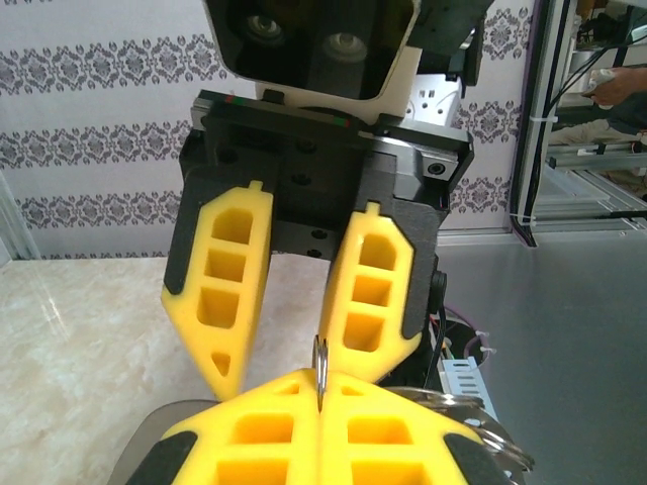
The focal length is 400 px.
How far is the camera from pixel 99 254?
859mm

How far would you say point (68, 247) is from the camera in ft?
2.817

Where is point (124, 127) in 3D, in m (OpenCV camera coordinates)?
(-0.353, -0.217, 0.725)

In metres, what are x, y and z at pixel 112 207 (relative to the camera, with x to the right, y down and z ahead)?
(-0.416, -0.078, 0.807)

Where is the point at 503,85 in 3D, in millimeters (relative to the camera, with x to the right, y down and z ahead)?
(301, -258, 634)

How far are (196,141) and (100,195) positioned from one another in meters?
0.762

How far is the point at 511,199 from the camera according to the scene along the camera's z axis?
0.720 m

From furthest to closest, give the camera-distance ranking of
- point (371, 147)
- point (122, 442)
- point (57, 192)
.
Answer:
point (57, 192), point (122, 442), point (371, 147)

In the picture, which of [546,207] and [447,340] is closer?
[447,340]

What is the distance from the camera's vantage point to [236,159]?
0.129 meters

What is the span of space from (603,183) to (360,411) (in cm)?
108.9

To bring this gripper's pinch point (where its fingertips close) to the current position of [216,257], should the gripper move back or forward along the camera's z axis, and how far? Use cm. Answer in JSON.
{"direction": "forward", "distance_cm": 2.1}

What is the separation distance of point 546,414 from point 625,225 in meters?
0.524

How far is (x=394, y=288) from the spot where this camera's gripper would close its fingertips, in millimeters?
37

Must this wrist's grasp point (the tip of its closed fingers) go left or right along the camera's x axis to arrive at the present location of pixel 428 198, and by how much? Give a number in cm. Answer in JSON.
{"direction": "right", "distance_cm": 4.1}

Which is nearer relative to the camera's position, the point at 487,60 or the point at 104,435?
the point at 104,435

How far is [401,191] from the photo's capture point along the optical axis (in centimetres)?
12.4

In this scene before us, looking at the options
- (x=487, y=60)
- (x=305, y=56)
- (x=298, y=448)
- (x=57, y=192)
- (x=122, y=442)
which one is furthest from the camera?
(x=57, y=192)

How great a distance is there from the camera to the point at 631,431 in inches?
14.98

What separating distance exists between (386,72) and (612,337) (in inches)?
21.48

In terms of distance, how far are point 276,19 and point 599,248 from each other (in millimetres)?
767

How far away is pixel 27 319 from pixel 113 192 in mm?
286

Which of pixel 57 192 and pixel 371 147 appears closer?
pixel 371 147

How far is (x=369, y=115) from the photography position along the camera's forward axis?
145 millimetres

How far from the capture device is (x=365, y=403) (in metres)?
0.075

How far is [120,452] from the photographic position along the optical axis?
1.324ft

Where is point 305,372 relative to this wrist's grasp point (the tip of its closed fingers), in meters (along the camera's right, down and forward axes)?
(-0.003, -0.006, -0.005)
